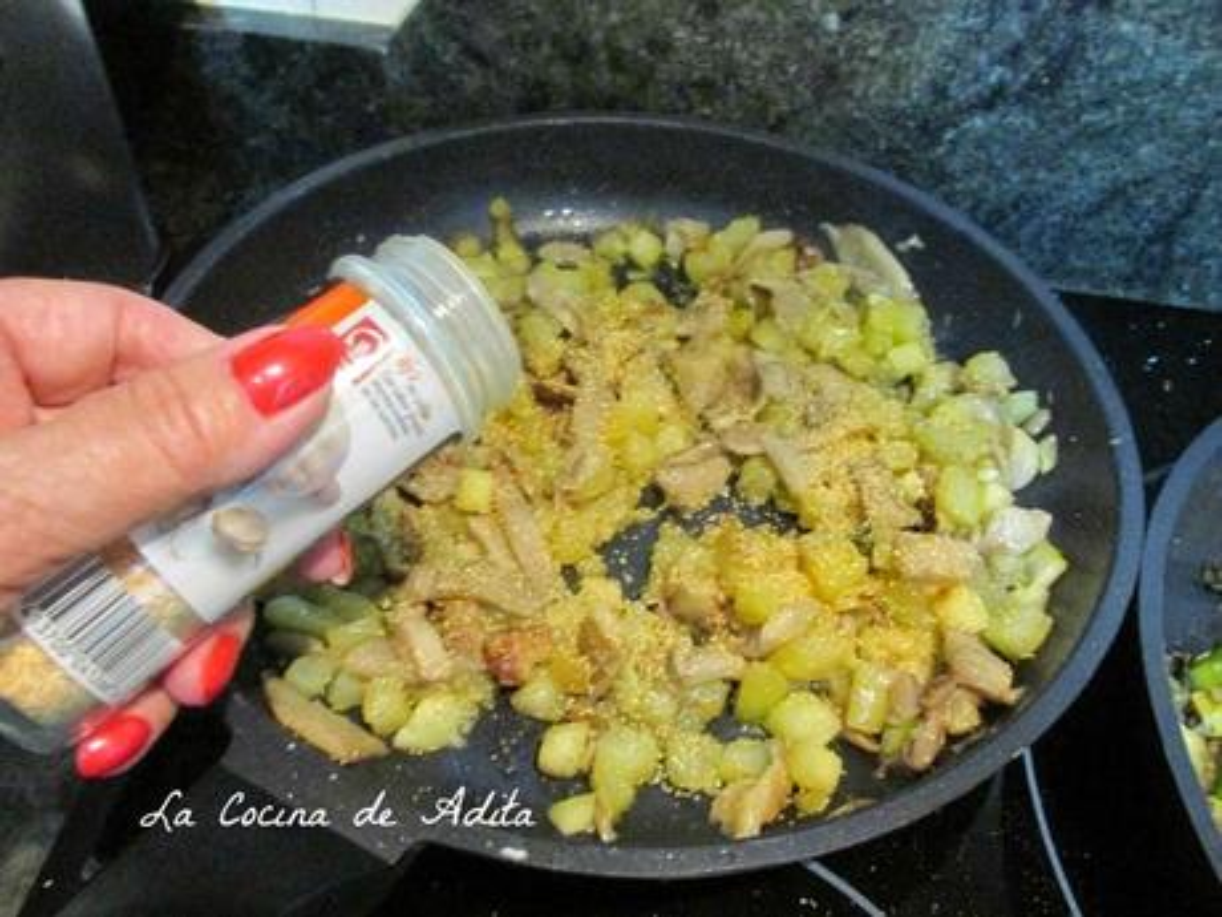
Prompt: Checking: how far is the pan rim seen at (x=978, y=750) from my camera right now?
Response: 491 mm

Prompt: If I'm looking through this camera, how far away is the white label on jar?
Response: 420 mm

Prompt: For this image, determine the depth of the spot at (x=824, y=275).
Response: 620 mm

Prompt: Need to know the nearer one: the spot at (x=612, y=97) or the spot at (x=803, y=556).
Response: the spot at (x=803, y=556)

